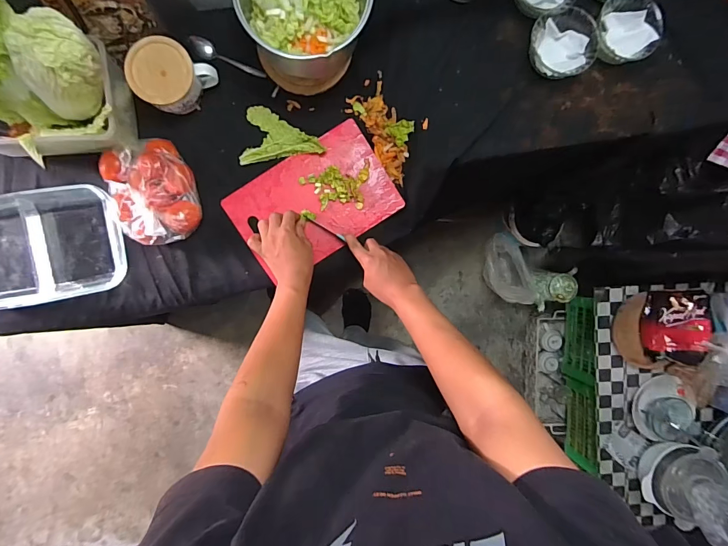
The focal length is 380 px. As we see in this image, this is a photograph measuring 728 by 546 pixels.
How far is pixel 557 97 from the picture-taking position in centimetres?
65.8

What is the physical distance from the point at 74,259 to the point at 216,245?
0.24 meters

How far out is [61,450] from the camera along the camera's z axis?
1345 millimetres

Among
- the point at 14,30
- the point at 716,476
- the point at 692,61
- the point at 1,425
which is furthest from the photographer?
the point at 1,425

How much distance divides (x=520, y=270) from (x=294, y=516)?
1274mm

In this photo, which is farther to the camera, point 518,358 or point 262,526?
point 518,358

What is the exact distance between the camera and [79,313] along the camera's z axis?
26.00 inches

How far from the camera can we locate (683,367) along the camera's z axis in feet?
3.44

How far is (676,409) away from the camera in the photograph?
107.2cm

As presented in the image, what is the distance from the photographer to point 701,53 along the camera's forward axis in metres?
0.73

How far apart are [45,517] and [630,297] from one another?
2.09m

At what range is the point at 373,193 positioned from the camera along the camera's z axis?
2.239 ft

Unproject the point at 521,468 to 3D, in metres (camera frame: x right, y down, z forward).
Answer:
(0.135, 0.168, 0.322)

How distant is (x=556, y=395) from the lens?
1395 millimetres

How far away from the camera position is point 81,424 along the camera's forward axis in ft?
4.41

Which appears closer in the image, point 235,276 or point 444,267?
point 235,276

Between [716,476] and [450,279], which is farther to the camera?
[450,279]

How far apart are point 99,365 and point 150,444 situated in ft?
1.13

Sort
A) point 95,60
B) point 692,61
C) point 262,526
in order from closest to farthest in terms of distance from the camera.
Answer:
point 262,526 → point 95,60 → point 692,61

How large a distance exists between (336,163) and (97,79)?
0.36m

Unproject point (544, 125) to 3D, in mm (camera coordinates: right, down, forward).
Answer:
(319, -262, 664)

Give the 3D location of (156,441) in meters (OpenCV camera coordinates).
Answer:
(-0.758, 0.615, 1.369)

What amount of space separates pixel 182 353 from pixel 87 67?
108.5 centimetres
